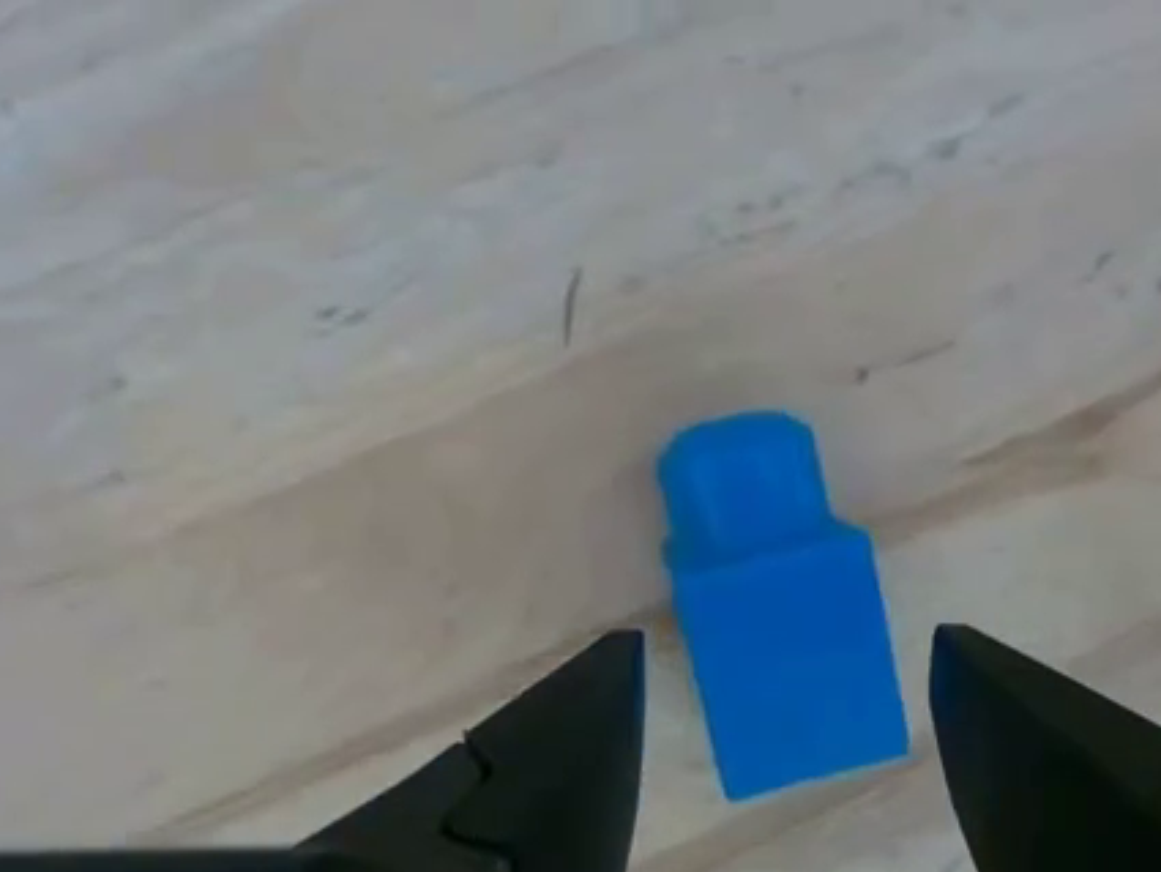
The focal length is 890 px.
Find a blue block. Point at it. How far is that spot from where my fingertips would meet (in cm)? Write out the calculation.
Where the fingertips would meet: at (783, 656), depth ~ 11.0 cm
Blue block: at (774, 616), depth ~ 14.5 cm
Forward = object depth - fingertip depth = 14.5 - 11.0 = 3.5 cm
Right of the fingertips ~ 0.2 cm
Down from the fingertips ~ 0.0 cm
Total distance = sqrt(forward**2 + right**2 + down**2) = sqrt(3.5**2 + 0.2**2 + 0.0**2) = 3.5 cm
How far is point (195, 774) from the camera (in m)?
0.17
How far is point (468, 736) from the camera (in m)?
0.08
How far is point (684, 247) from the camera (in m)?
0.16
